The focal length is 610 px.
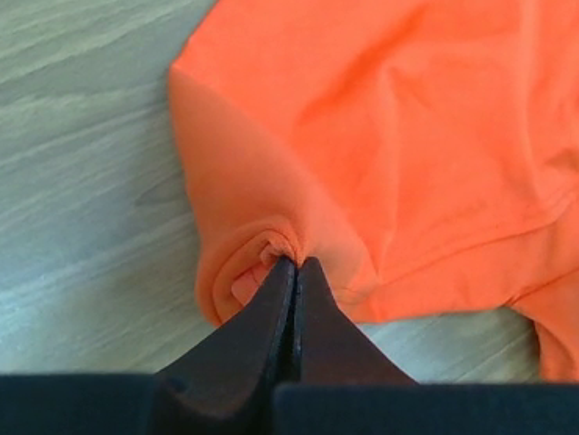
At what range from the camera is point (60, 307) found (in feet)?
0.95

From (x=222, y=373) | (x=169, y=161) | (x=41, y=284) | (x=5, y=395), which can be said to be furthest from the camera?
(x=169, y=161)

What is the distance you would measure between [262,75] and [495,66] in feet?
0.48

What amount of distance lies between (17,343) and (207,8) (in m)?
0.19

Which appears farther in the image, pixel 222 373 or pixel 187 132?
pixel 187 132

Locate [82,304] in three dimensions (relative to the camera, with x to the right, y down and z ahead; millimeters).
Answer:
(-96, 40, 292)

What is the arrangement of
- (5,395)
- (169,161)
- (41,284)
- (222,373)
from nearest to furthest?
(5,395)
(222,373)
(41,284)
(169,161)

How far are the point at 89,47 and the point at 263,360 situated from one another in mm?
262

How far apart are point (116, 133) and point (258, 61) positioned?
83mm

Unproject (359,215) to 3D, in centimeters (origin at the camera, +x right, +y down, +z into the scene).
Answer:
(3.7, -0.1, 32.5)

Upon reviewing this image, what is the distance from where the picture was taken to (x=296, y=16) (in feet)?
1.11

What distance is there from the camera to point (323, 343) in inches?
3.61

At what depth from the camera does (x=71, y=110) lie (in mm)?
300

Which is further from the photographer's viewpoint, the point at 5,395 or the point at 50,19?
the point at 50,19

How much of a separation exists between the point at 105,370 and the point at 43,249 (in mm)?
63

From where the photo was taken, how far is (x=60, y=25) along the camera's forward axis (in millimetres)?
303

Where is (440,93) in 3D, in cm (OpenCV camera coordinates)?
(8.9, -7.3, 35.4)

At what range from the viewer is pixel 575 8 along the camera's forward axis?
1.317 feet

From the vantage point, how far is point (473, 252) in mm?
353

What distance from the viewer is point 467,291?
1.141 feet

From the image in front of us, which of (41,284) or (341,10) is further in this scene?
(341,10)

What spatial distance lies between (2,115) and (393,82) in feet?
0.66

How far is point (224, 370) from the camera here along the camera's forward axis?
8.2cm
